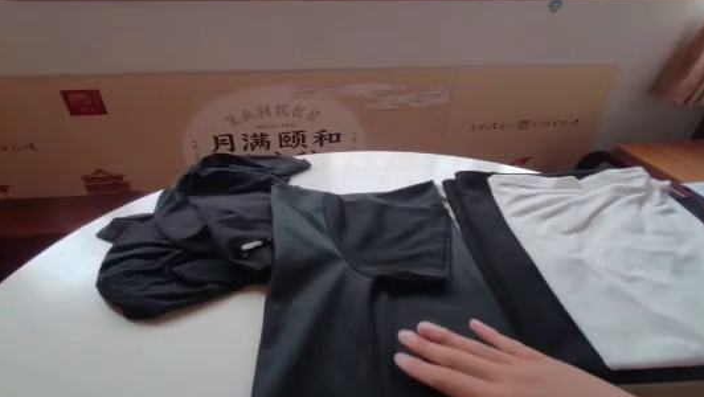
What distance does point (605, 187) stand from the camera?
530 mm

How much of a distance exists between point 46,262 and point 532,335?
497mm

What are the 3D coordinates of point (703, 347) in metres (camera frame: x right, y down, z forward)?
(0.257, 0.143, 0.331)

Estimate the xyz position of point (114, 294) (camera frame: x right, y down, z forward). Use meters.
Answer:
(-0.228, 0.121, 0.414)

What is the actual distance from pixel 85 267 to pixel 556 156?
5.353 feet

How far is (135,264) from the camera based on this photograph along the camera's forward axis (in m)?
0.442

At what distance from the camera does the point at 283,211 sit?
515 mm

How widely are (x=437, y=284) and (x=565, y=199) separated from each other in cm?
22.5

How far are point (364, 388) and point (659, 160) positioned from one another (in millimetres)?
1378

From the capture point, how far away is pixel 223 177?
58.3 centimetres

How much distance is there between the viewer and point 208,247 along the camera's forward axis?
45.3cm

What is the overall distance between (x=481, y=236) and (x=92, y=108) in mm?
1251

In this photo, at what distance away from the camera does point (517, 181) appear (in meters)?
0.553

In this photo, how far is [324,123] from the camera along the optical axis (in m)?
1.360

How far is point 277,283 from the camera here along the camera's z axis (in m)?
0.417

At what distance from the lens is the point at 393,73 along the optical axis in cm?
129.4

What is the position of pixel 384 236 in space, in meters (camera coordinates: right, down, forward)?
(0.037, 0.056, 0.495)
